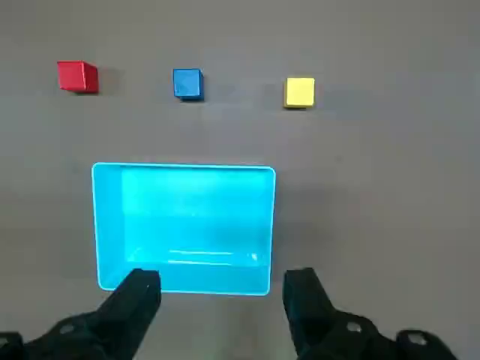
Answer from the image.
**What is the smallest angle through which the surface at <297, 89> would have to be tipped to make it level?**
Roughly 1 degree.

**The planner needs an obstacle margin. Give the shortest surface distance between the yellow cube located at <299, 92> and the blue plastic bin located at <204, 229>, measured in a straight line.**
Roughly 12.0 centimeters.

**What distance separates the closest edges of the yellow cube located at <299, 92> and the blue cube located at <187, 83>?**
Roughly 15.1 centimeters.

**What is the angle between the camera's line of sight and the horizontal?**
Roughly 81 degrees.

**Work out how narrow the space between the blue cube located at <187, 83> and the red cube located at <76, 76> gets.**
Roughly 15.8 centimeters.

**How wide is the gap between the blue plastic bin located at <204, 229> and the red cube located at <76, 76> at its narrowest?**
Roughly 13.6 centimeters.

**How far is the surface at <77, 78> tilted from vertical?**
Roughly 89 degrees.

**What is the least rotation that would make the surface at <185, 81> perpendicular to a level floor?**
Roughly 88 degrees.

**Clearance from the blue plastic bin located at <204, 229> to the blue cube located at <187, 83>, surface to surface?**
Roughly 12.6 centimeters.

